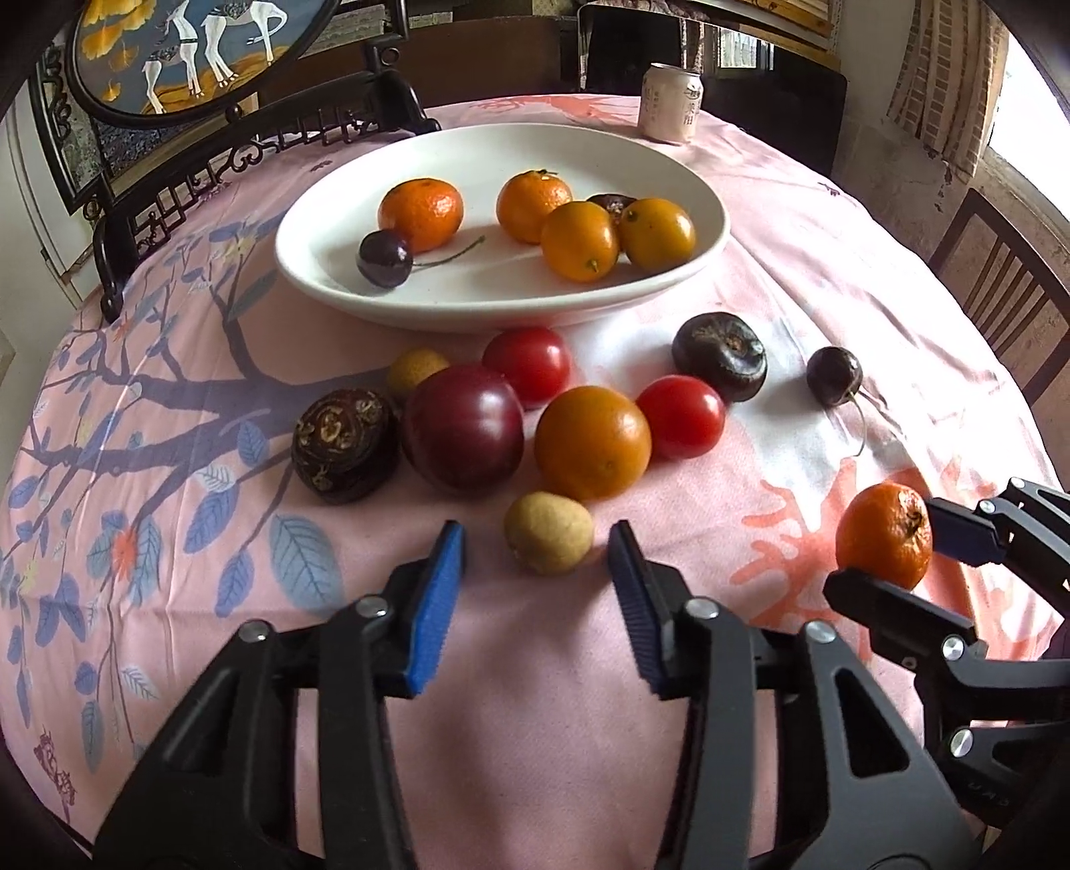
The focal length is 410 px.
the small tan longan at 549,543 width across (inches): 1
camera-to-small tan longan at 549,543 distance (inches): 4
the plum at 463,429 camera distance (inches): 5
